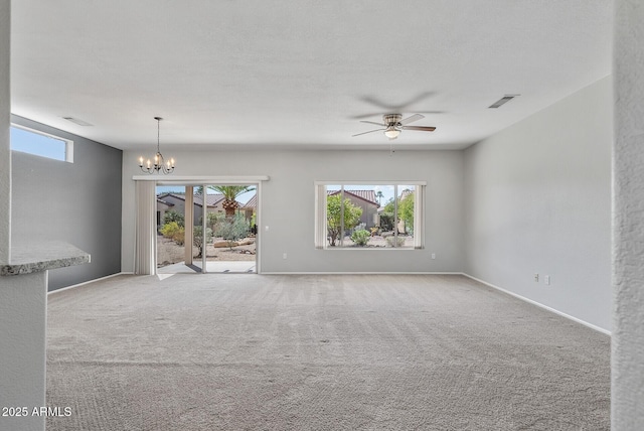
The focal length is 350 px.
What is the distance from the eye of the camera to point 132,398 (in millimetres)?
2303

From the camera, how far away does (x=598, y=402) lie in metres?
2.27

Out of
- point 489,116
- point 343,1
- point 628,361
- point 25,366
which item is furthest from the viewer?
point 489,116

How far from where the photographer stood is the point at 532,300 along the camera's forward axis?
4.95 meters

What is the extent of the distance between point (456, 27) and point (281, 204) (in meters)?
5.28

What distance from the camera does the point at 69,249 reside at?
147cm

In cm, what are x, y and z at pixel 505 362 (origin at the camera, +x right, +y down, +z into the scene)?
(153, 122, 289)

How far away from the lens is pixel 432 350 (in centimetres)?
312

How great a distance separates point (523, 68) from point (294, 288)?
442 cm

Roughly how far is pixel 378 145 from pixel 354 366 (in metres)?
5.04

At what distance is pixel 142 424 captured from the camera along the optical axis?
2023 mm

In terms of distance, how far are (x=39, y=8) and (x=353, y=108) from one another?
126 inches

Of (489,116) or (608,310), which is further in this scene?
(489,116)

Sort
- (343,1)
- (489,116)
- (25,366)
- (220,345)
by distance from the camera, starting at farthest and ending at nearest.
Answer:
(489,116) → (220,345) → (343,1) → (25,366)

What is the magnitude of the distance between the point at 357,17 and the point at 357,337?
2.83 metres

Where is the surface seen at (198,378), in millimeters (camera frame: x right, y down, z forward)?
(-919, 1212, 2584)

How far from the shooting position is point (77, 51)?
10.0 ft

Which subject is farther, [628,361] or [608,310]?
[608,310]

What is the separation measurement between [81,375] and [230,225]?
4952mm

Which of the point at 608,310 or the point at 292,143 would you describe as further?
the point at 292,143

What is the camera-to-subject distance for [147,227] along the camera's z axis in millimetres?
7367

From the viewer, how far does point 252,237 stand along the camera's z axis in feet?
24.7

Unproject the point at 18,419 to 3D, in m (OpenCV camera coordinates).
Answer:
(-0.99, 0.67, 1.13)
